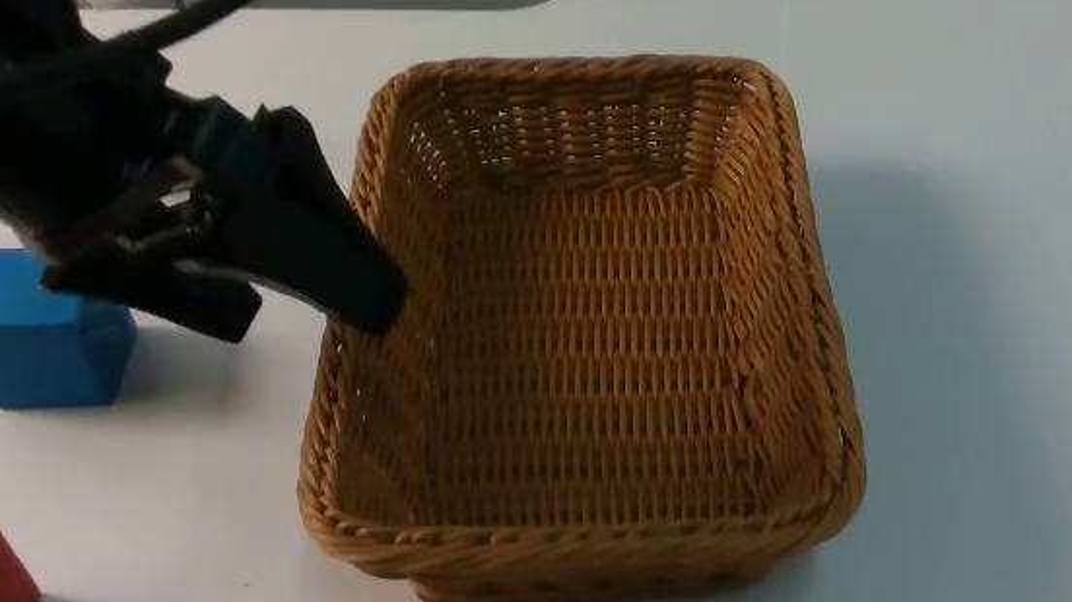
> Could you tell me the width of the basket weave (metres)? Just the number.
0.196
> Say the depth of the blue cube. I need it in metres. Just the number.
0.493
